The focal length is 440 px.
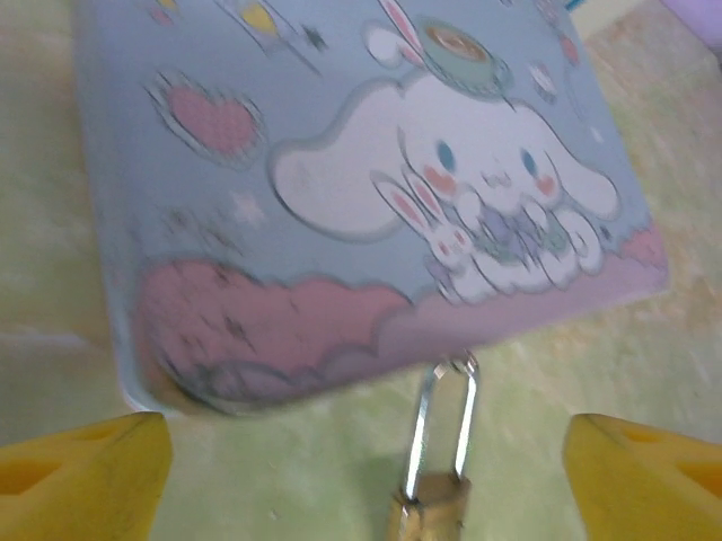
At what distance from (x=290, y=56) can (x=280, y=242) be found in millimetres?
42

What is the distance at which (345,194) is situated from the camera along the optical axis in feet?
0.288

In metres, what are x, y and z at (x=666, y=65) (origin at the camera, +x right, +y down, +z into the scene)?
(0.345, -0.231, 0.497)

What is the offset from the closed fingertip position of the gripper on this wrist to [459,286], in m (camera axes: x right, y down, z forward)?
(0.020, -0.026, 0.001)

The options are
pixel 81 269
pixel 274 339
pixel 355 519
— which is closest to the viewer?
pixel 274 339

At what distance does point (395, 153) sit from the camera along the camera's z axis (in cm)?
9.9

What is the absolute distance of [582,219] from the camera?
0.136 m

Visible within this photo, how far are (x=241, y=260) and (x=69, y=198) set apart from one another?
0.088m

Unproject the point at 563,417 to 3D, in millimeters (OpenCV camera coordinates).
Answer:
(99, 72, 216)

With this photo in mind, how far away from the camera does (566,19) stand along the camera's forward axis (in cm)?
17.3

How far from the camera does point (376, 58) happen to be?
10.5 cm

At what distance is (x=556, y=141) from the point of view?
0.466 feet

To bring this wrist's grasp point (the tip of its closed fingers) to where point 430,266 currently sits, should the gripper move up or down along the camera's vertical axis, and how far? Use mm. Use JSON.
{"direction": "up", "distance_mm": 31}

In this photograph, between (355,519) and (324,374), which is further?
(355,519)

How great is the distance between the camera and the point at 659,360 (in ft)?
0.932

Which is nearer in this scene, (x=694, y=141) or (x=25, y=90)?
(x=25, y=90)

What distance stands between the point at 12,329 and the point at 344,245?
0.093 meters

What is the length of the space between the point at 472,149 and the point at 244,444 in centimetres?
10.8

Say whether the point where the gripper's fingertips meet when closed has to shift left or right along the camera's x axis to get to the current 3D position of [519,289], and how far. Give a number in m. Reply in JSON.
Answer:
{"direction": "right", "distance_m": 0.038}

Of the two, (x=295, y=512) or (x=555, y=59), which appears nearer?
(x=295, y=512)

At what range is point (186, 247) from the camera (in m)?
0.071

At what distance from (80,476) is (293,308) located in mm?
40

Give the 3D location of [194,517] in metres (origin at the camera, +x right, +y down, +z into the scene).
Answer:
(-0.046, 0.068, 0.121)

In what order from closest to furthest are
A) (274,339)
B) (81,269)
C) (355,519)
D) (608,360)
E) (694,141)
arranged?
(274,339), (81,269), (355,519), (608,360), (694,141)

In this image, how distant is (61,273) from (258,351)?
0.086 meters

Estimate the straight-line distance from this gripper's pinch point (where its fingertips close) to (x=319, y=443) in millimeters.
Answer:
60

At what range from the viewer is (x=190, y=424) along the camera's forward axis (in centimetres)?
12.7
